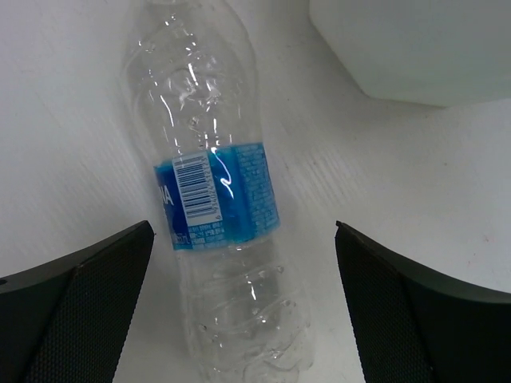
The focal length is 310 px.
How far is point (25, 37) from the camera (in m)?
0.17
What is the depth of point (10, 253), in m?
0.18
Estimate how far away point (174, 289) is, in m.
0.19
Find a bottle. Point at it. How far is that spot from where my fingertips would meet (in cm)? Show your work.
Where the fingertips would meet: at (242, 231), depth ≈ 14.9 cm
Bottle: at (190, 73), depth ≈ 18.5 cm
Forward = object depth − fingertip depth = 18.5 − 14.9 = 3.6 cm
Right of the fingertips ≈ -3.3 cm
Down from the fingertips ≈ -8.9 cm
Straight-line distance = √(forward² + right² + down²) = √(3.6² + (-3.3)² + (-8.9)²) = 10.2 cm
